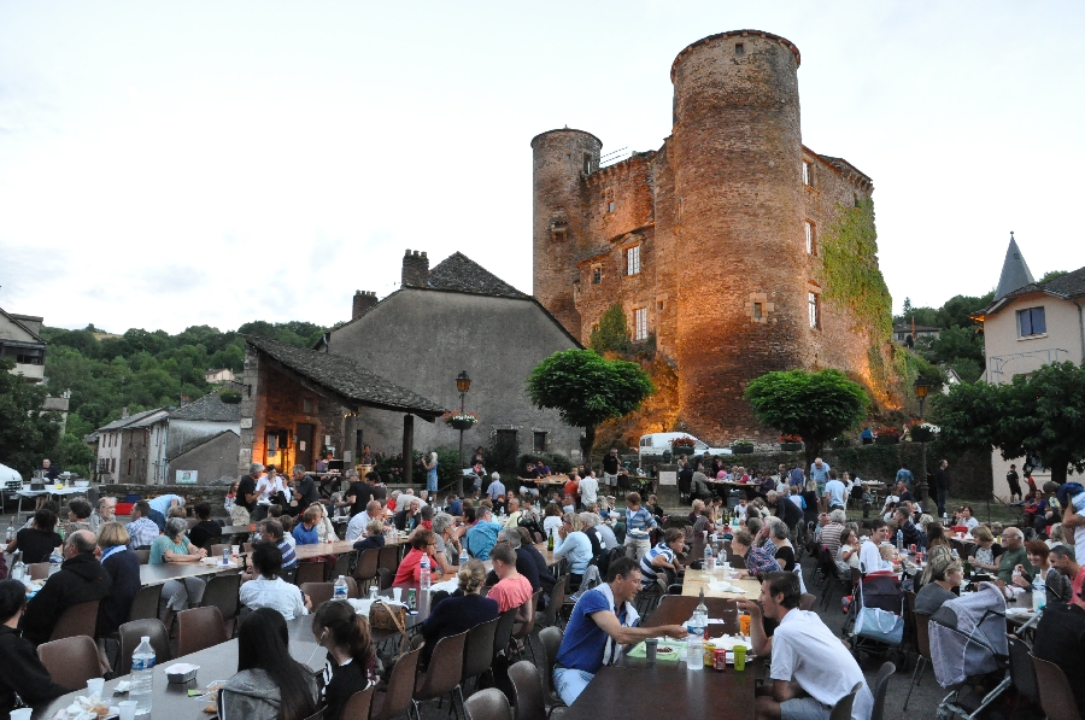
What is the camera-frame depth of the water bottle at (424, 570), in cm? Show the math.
Edges: (424, 552), (424, 590)
Actual span across the view ≈ 34.0 cm
Span in the image = 590 − 552 = 38 px
Focal length ≈ 790 px
Depth = focal length × actual span / span in the image = 790 × 34.0 / 38 = 706.8 cm
